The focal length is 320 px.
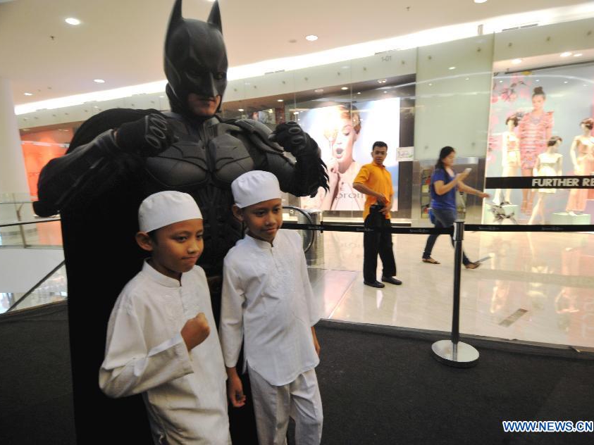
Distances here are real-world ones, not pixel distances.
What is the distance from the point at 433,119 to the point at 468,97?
68cm

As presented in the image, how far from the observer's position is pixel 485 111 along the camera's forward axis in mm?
5876

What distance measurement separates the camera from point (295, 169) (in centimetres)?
149

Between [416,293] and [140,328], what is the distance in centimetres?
356

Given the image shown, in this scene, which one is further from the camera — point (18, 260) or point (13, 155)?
point (13, 155)

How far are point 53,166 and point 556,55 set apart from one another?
7561 mm

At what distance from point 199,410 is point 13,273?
22.6ft

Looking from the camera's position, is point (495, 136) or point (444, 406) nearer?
point (444, 406)

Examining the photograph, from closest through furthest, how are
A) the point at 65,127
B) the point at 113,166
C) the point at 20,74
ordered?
1. the point at 113,166
2. the point at 20,74
3. the point at 65,127

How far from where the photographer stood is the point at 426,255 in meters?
5.04

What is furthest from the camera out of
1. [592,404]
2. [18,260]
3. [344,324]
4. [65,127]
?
[65,127]

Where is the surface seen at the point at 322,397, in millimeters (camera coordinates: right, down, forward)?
(171, 1178, 2177)

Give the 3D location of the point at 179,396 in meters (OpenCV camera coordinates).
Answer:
(-0.36, 0.54, 0.99)

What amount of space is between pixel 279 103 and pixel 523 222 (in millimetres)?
6014

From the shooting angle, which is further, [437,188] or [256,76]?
[256,76]

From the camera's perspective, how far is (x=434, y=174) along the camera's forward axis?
421 cm

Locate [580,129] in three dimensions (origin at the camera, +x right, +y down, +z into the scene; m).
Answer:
(5.19, -1.70, 5.94)

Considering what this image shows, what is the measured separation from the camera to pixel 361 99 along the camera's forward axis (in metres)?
7.51

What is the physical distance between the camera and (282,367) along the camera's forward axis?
1250 mm

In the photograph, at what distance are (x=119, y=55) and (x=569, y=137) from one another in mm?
8725

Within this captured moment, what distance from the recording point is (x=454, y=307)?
8.14 ft

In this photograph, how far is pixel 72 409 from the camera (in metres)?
2.24

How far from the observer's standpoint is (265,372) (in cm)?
125
